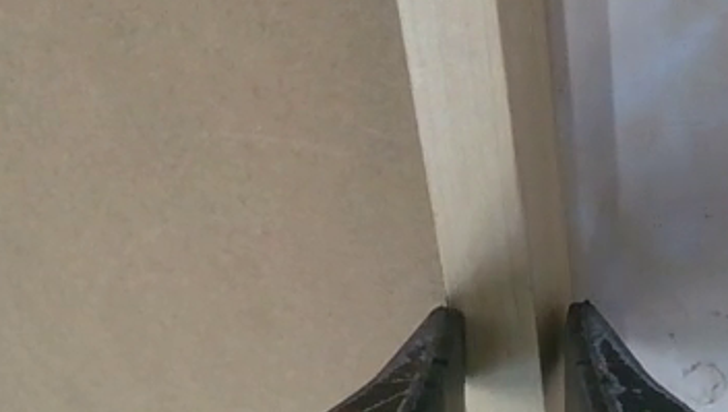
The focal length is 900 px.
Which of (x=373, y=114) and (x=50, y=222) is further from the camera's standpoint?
(x=50, y=222)

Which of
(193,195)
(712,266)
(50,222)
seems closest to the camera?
(712,266)

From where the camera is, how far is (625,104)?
12.5cm

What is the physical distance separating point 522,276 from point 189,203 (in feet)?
0.247

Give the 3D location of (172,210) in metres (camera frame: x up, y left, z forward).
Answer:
(-0.001, 0.036, 0.185)

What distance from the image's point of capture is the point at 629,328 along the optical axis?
0.144m

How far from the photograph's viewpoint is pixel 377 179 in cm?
15.3

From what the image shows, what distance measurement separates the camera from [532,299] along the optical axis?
0.133m

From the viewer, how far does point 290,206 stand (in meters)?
0.167

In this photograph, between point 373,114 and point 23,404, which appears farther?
point 23,404

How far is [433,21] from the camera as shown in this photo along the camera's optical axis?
0.122m

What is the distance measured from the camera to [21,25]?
182mm

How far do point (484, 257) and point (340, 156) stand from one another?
0.034m

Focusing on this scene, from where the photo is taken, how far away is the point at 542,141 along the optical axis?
130 mm

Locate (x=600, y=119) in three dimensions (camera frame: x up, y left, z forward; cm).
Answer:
(1.3, -3.5, 12.8)

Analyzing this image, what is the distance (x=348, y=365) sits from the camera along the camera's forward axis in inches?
7.06

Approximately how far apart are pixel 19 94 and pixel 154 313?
0.171 ft

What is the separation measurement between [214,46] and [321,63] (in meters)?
0.021

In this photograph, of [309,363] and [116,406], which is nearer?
[309,363]

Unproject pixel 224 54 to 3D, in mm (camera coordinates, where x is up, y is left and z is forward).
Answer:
(25, 23, 158)

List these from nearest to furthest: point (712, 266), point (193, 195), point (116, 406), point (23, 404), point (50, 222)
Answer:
point (712, 266), point (193, 195), point (50, 222), point (116, 406), point (23, 404)

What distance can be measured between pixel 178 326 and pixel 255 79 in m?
0.069

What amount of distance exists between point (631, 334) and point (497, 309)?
0.084 ft
